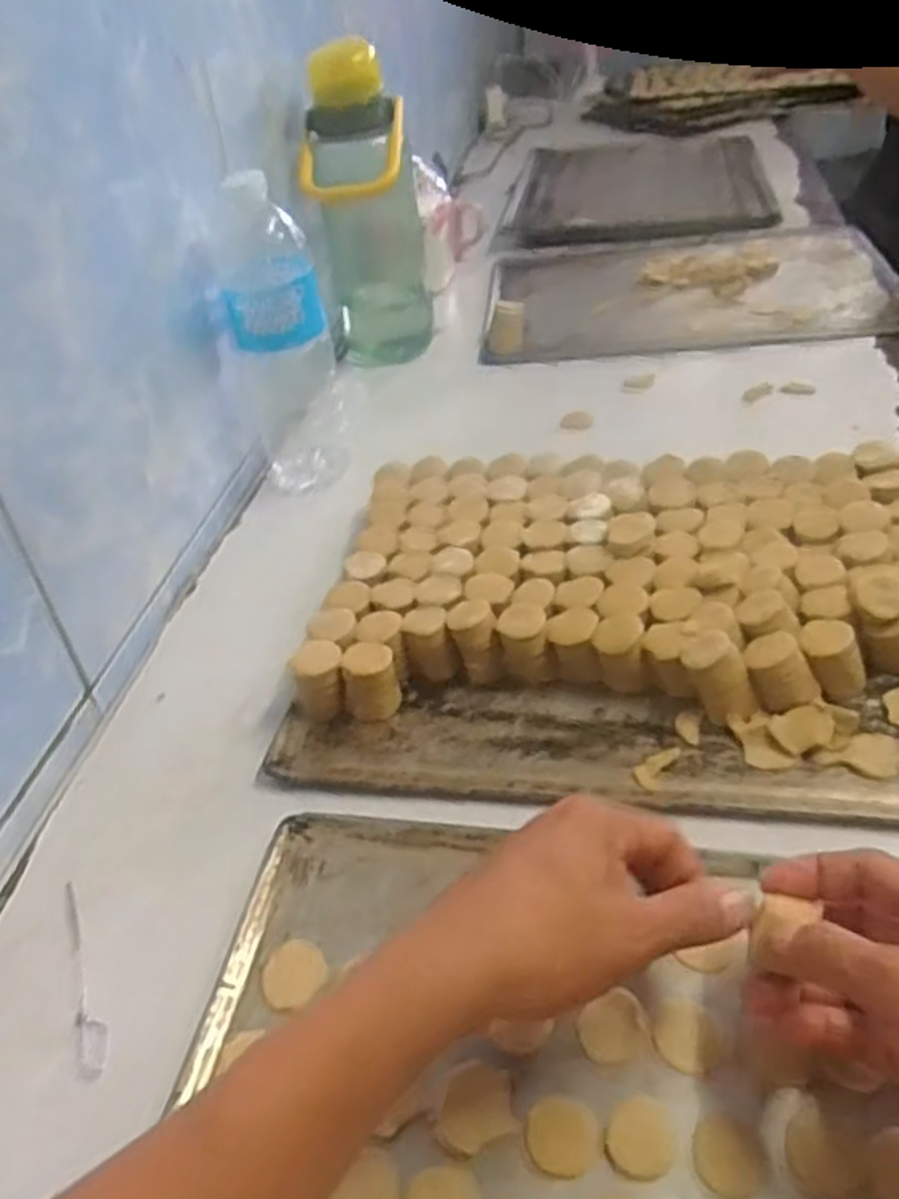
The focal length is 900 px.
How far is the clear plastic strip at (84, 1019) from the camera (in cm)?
45.4
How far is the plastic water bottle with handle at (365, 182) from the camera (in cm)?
95.3
